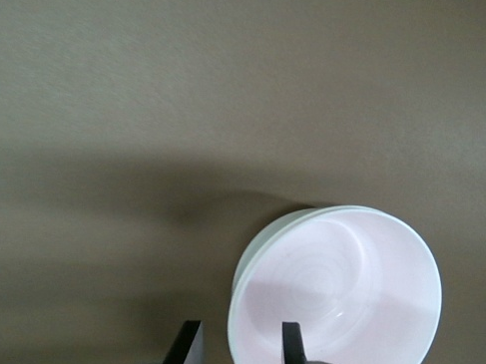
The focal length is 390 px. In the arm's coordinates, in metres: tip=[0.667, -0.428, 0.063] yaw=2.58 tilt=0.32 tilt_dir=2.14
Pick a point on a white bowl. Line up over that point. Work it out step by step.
White bowl: pixel (347, 272)
Going straight down, the gripper lands at: (228, 312)
Offset right in the image: about 0.081 m
Offset up in the image: about -0.003 m
Image right, in the arm's axes = (cos(yaw), sin(yaw)) = (cos(2.58), sin(2.58)) = (-0.846, 0.533)
Image up, in the arm's axes = (-sin(yaw), cos(yaw)) = (-0.533, -0.846)
Move = offset right * image right + offset up * image up = 0.081 * (-0.846, 0.533) + (-0.003) * (-0.533, -0.846) = (-0.067, 0.046) m
New position = tip + move = (0.667, -0.428) + (-0.067, 0.046) = (0.600, -0.382) m
Distance to move = sqrt((-0.067)^2 + 0.046^2) = 0.081 m
Lined up to begin with (within 0.02 m)? 0.081 >= 0.02, so no
